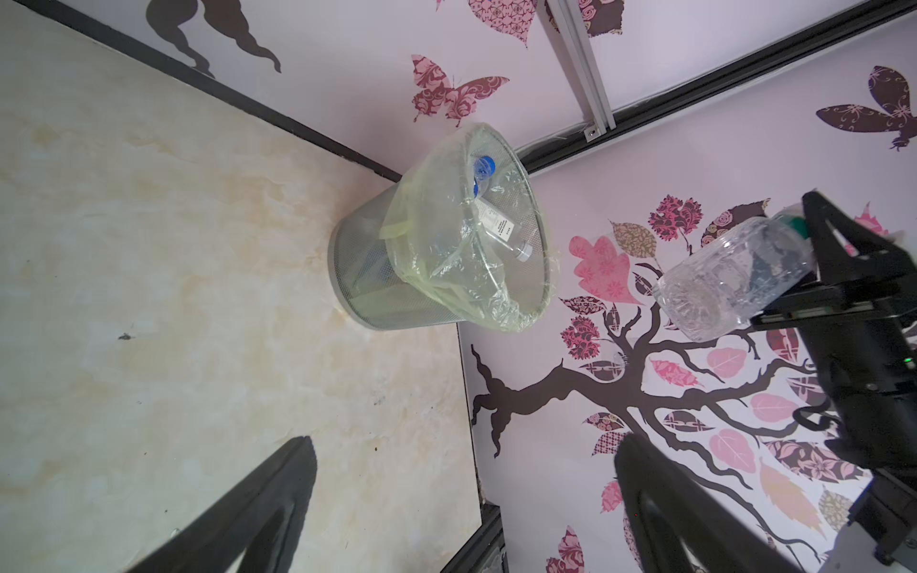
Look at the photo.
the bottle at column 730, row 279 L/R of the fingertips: Right.
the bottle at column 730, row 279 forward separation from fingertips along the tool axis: 16 cm.
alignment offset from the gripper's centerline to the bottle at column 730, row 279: 22 cm to the right and 3 cm down.
